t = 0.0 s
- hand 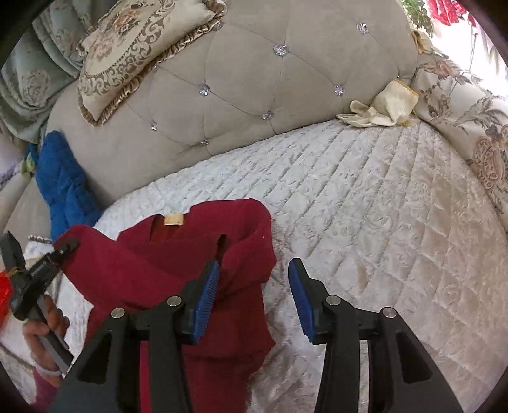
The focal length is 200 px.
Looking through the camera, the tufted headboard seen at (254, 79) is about 11 inches away.
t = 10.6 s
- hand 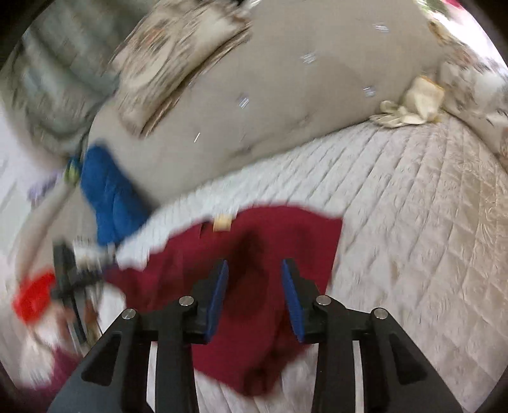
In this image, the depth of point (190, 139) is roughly 20 inches.
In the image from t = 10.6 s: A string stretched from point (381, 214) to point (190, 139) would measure 19 inches.
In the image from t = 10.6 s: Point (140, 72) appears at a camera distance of 14 inches.
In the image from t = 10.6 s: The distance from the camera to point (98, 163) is 23 inches.
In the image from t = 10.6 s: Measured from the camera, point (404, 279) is 5 inches away.
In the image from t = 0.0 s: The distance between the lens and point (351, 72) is 10 inches.
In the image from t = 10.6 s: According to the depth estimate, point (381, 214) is 7 inches from the camera.
